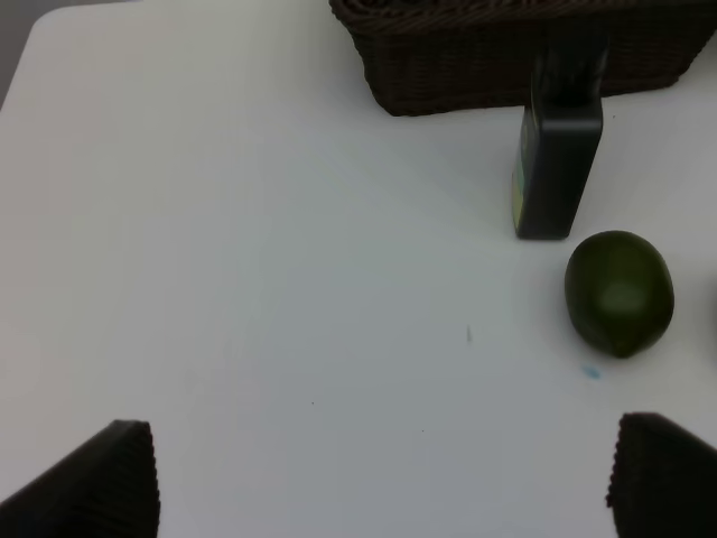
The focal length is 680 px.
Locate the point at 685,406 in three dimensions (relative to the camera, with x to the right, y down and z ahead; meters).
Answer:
(0.176, 0.073, 0.378)

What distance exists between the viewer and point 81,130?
0.52 m

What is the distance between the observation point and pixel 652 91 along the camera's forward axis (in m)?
0.52

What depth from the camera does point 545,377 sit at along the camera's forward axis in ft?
1.28

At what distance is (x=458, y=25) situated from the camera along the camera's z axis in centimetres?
42.8

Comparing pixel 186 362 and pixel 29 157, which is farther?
pixel 29 157

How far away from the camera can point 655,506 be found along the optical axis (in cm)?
10.1

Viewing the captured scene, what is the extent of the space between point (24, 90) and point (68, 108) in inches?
1.88

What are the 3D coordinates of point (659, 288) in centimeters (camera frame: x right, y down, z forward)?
(15.9, 0.8, 37.1)

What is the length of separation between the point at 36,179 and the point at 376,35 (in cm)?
26.4

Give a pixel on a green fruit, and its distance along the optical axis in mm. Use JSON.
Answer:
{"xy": [618, 291], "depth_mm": 368}

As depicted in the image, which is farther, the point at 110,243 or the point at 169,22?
the point at 169,22

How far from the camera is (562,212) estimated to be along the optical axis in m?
0.42

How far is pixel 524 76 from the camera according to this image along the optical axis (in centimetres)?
48.8

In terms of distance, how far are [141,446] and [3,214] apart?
0.43 m

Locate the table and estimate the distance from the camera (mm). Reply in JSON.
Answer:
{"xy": [281, 281], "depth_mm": 435}

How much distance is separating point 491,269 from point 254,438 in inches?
7.07

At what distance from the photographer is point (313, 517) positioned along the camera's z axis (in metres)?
0.35

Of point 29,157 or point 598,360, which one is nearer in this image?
point 598,360
